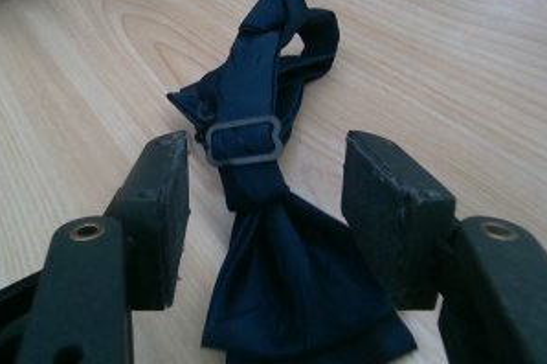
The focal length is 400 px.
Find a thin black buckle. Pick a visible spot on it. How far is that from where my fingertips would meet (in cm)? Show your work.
Where the fingertips would meet: pixel (267, 166), depth ≈ 11.2 cm
Thin black buckle: pixel (270, 157), depth ≈ 9.8 cm
Forward = object depth − fingertip depth = 9.8 − 11.2 = -1.4 cm
Right of the fingertips ≈ 0.0 cm
Down from the fingertips ≈ -0.3 cm
Total distance = √(forward² + right² + down²) = √((-1.4)² + 0.0² + (-0.3)²) = 1.4 cm
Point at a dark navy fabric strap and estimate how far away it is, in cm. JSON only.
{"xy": [300, 307], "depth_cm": 8.7}
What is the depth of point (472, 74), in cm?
15.8
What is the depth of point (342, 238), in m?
0.095
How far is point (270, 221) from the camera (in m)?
0.097
